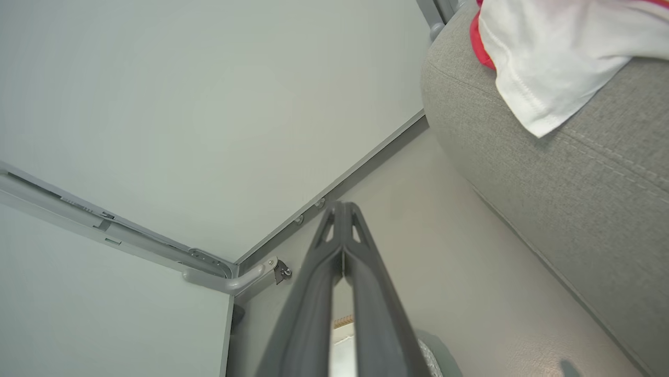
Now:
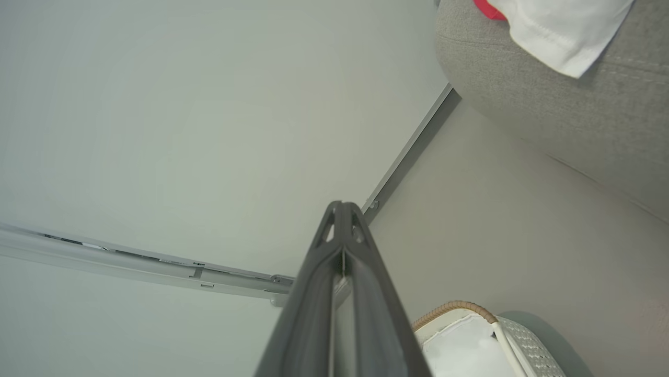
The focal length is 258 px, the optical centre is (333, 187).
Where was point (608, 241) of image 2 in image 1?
[509, 285]
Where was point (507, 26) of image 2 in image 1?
[493, 75]
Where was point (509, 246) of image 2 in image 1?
[429, 272]
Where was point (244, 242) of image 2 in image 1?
[171, 206]
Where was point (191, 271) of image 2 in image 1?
[97, 221]
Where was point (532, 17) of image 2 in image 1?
[519, 74]
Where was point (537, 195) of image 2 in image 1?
[463, 233]
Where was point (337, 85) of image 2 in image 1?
[319, 77]
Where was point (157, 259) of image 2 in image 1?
[57, 197]
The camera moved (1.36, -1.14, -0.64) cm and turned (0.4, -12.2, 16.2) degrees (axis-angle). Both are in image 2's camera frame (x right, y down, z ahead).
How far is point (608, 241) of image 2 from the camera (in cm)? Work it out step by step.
Same point in image 1: (509, 285)
Lens distortion: too large to triangulate
Depth ≈ 35.3 cm
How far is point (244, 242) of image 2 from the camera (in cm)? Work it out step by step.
Same point in image 1: (171, 206)
Lens distortion: small
Without the rotation = (171, 206) rotated by (-0.4, 12.2, -16.2) degrees = (249, 239)
Shift in x = 249 - 244 = 5 px, too small to triangulate
Depth ≈ 83.9 cm
